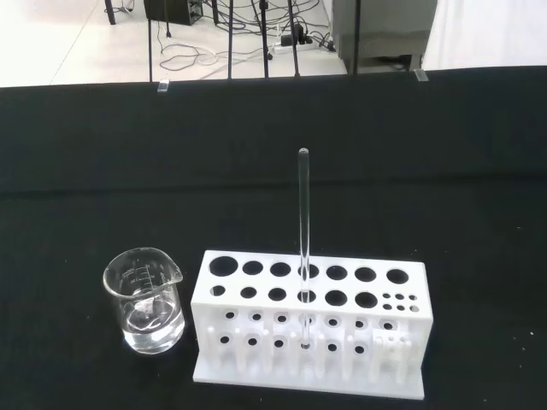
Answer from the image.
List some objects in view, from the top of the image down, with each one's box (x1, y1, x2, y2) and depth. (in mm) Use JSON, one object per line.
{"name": "glass stirring rod", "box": [298, 148, 310, 348], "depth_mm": 410}
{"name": "glass beaker", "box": [103, 248, 185, 354], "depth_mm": 570}
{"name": "white test tube rack", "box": [191, 250, 432, 399], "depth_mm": 500}

